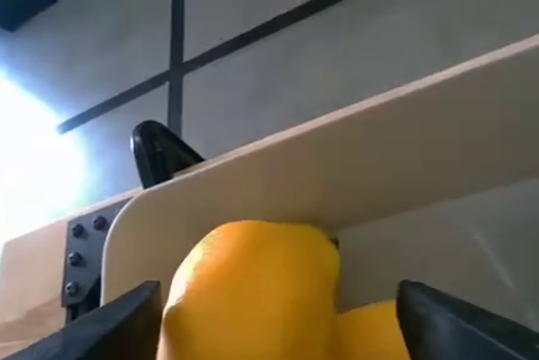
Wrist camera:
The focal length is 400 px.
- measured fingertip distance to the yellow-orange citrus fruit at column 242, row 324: 13 mm
